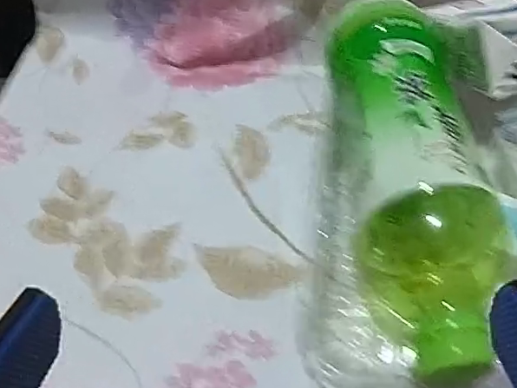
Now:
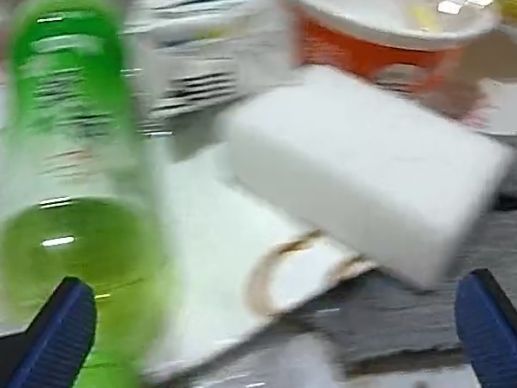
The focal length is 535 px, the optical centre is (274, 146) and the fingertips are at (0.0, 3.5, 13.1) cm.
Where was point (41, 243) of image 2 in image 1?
[414, 223]
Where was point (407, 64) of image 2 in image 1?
out of view
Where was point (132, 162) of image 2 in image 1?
[479, 161]
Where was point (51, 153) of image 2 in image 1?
[429, 142]
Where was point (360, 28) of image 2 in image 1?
out of view
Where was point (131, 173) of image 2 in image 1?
[482, 170]
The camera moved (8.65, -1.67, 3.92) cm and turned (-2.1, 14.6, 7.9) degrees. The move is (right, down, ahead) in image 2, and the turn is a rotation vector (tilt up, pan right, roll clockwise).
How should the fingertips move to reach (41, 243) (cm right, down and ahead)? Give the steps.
In image 1: (414, 223)
Lens distortion: too large to triangulate
Depth by eye ≈ 16.4 cm
Right of the camera ≈ -7.8 cm
Down from the camera ≈ 3.2 cm
From the fingertips = (right, down, depth) - fingertips = (-7.8, 3.2, 16.4) - (0.0, 3.5, 13.1) = (-7.8, -0.3, 3.3) cm
If I closed now, would that point be between the fingertips? no
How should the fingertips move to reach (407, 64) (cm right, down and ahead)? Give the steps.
In image 1: out of view, so can't triangulate
Depth by eye ≈ 27.6 cm
Right of the camera ≈ 7.0 cm
Down from the camera ≈ -4.3 cm
From the fingertips = (right, down, depth) - fingertips = (7.0, -4.3, 27.6) - (0.0, 3.5, 13.1) = (7.0, -7.8, 14.5) cm
If I closed now, would that point be between the fingertips? no
